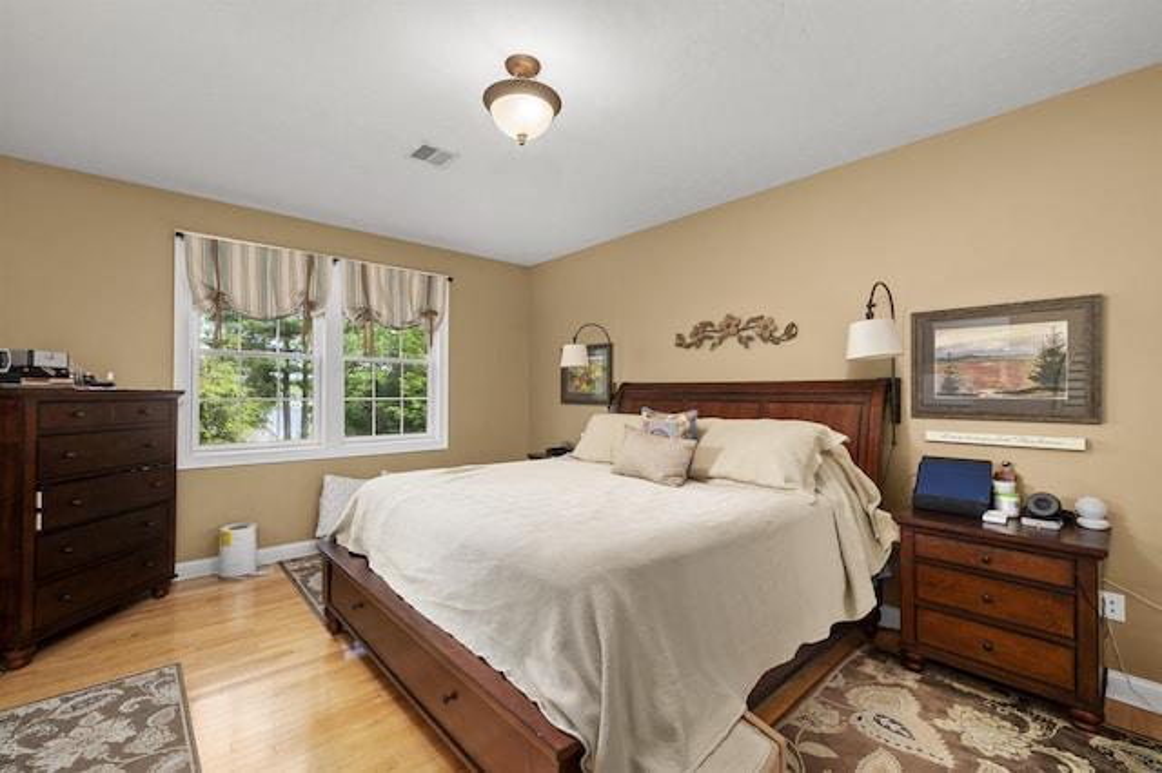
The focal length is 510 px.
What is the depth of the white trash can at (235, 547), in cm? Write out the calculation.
Edge pixels: (237, 522), (237, 578)
Actual span ≈ 37.4 cm
Span in pixels = 578 - 522 = 56 px
Distance from the camera = focal length · actual span / span in pixels = 510 · 37.4 / 56 = 340.6 cm
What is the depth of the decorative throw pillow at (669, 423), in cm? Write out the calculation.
Edge pixels: (641, 421), (696, 423)
Actual span ≈ 32.4 cm
Span in pixels = √((696 - 641)² + (423 - 421)²) = 55 px
Distance from the camera = focal length · actual span / span in pixels = 510 · 32.4 / 55 = 300.4 cm
